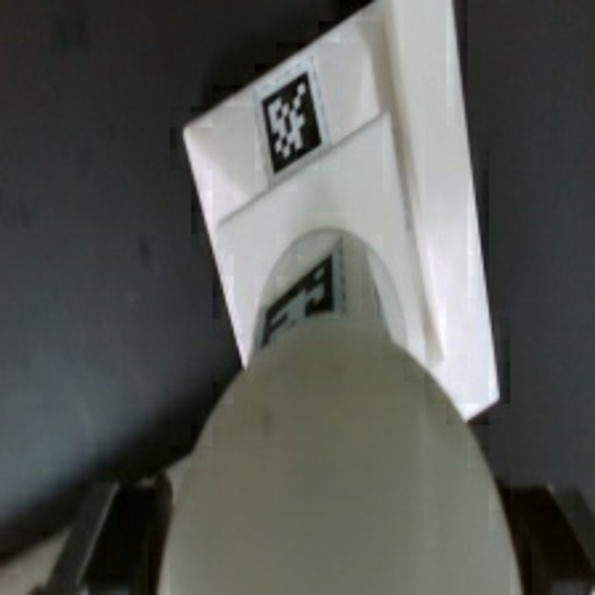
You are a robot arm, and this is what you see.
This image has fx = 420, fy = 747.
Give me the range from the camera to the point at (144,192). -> 194 mm
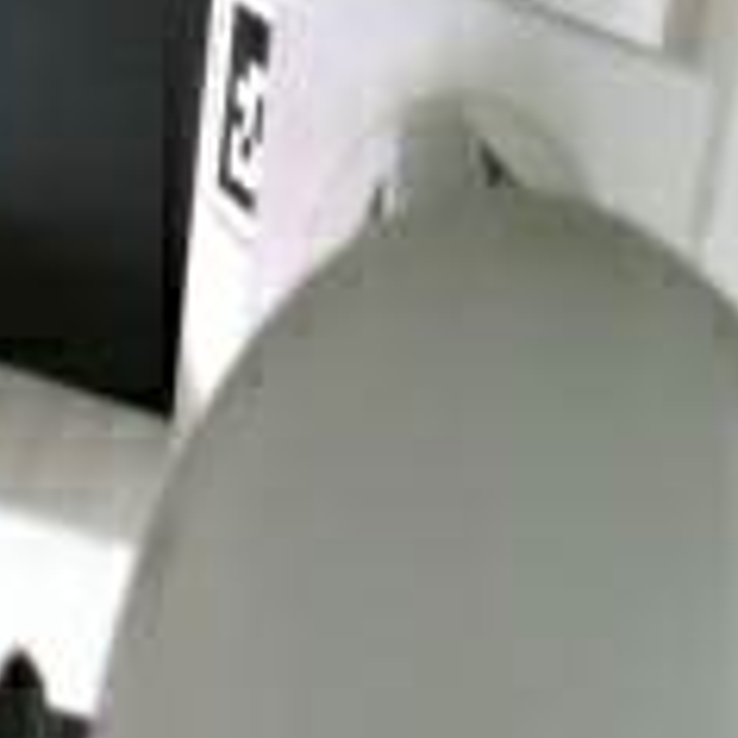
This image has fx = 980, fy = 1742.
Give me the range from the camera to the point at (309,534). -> 63 mm
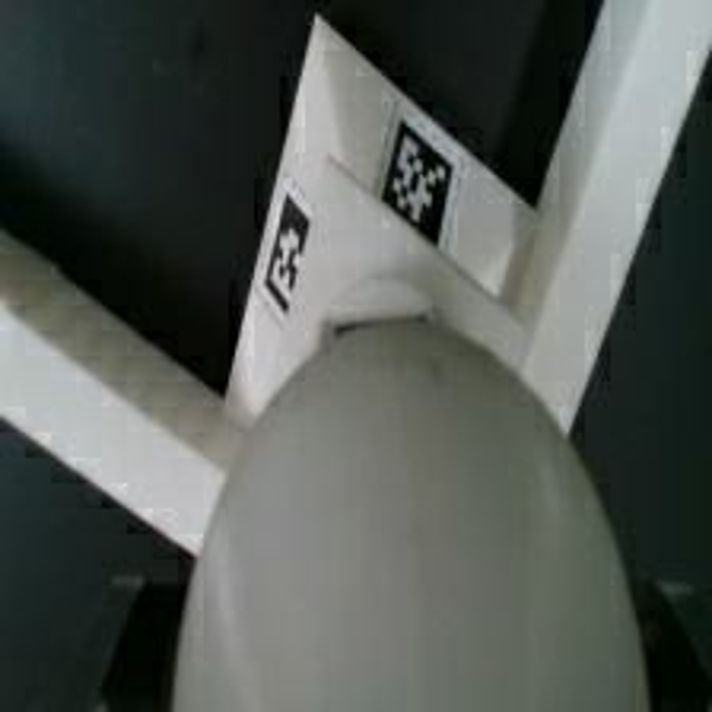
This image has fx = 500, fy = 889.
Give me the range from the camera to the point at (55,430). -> 164 mm
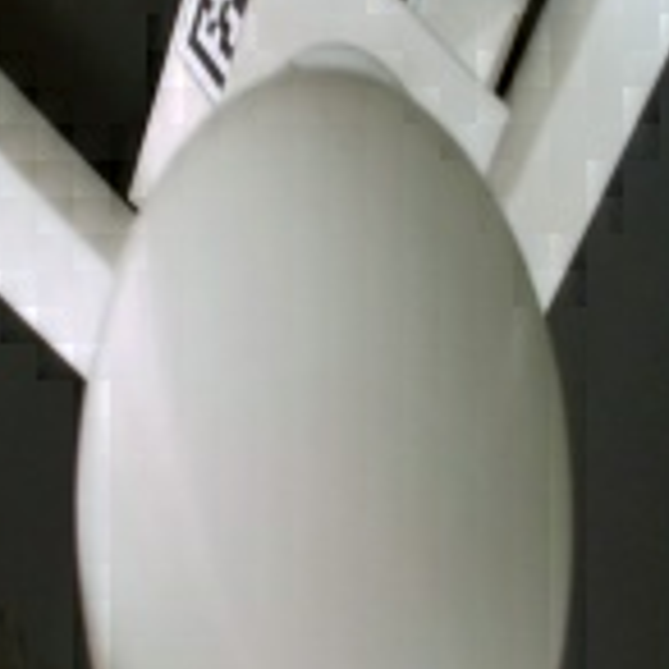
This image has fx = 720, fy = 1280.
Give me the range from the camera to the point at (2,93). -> 196 mm
